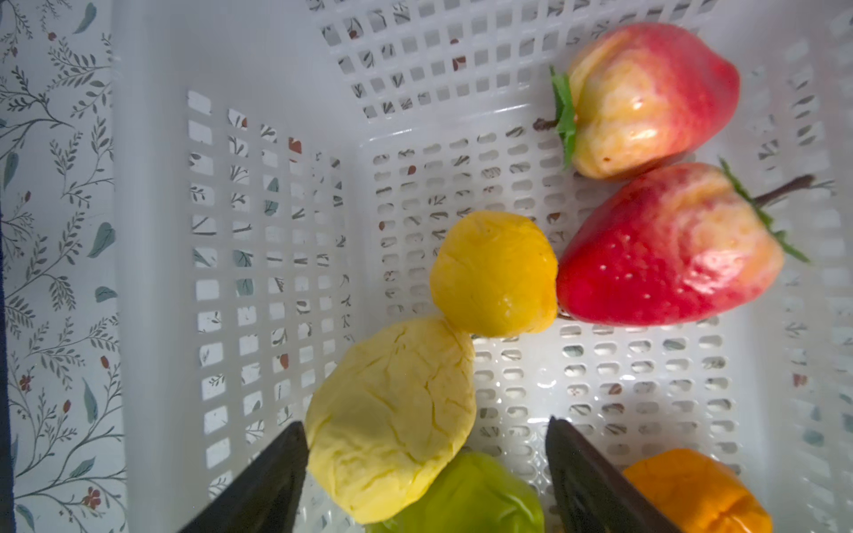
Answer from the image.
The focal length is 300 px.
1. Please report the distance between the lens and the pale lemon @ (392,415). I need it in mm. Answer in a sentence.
The range from the camera to the pale lemon @ (392,415) is 105 mm.
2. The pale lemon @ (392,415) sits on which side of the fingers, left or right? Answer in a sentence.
Measured against the claw, the pale lemon @ (392,415) lies left.
